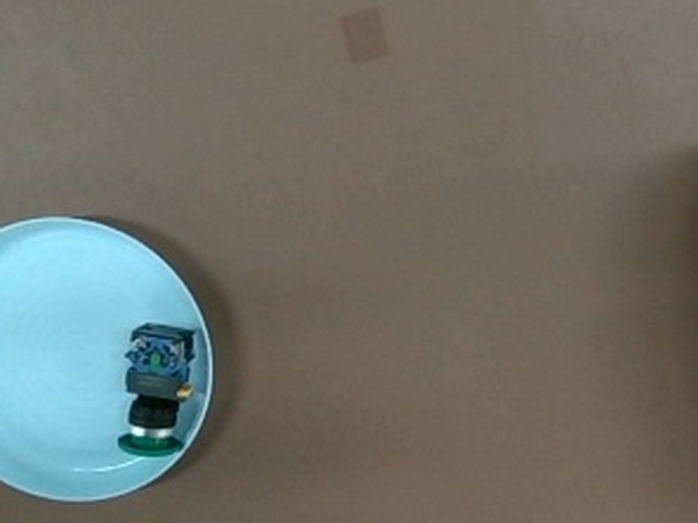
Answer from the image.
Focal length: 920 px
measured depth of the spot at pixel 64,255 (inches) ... 23.6
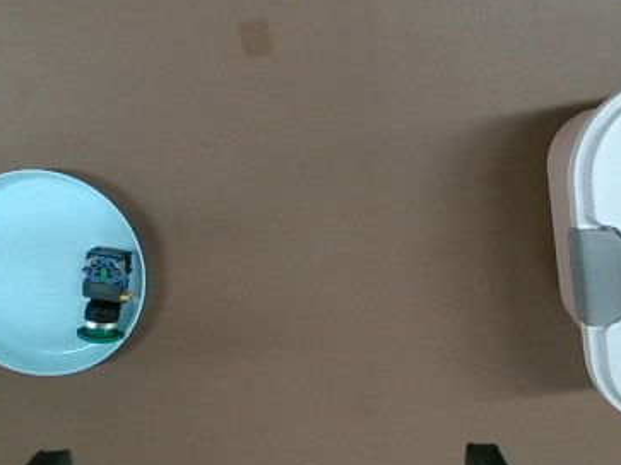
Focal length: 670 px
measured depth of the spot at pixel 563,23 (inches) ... 21.2
